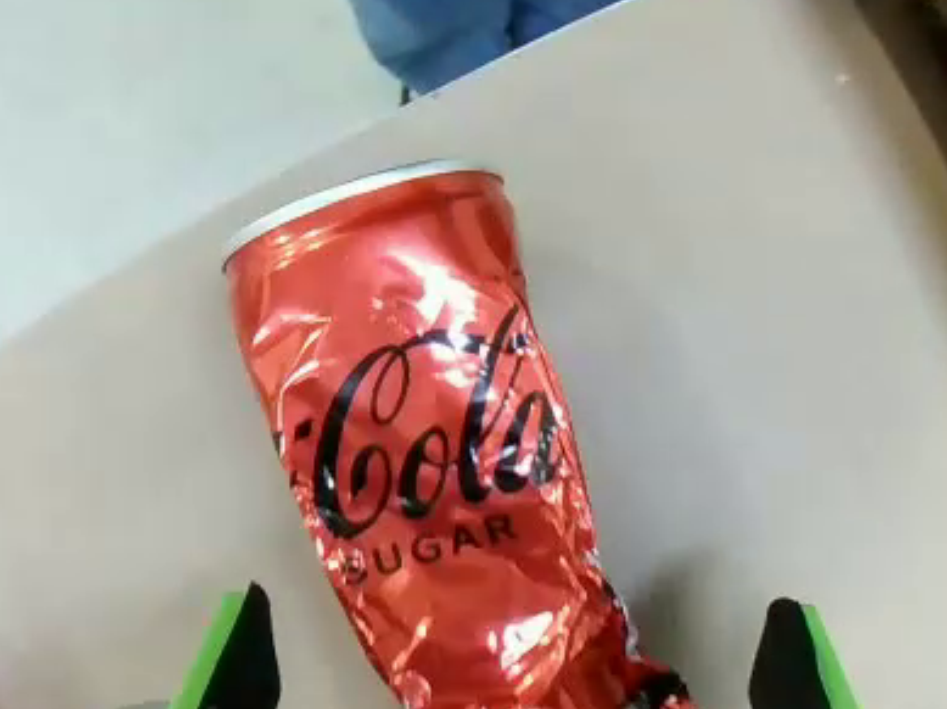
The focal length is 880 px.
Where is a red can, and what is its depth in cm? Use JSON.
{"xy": [468, 564], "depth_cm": 13.0}
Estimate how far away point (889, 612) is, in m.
0.175
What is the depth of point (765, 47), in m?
0.175
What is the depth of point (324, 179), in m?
0.175
